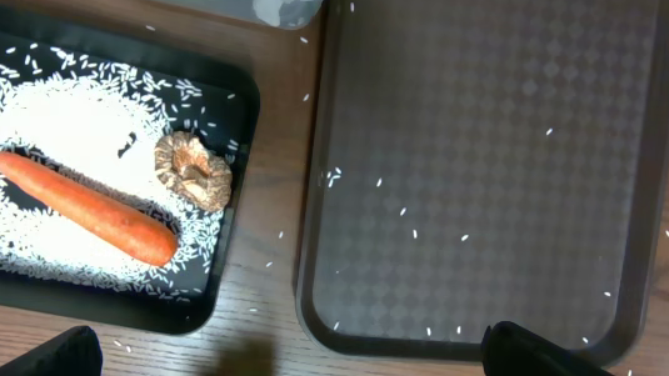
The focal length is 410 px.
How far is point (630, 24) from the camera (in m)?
0.338
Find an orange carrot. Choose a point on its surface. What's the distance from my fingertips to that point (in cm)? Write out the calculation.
Where the fingertips would meet: at (289, 345), depth: about 9.5 cm
Orange carrot: at (116, 221), depth: about 27.5 cm
Ahead = object depth - fingertip depth = 27.5 - 9.5 = 18.0 cm
Right of the fingertips: about -11.9 cm
Down from the fingertips: about -2.0 cm
Distance = sqrt(ahead^2 + right^2 + down^2) = sqrt(18.0^2 + (-11.9)^2 + (-2.0)^2) = 21.7 cm
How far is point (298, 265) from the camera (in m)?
0.315
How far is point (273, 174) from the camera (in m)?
0.313
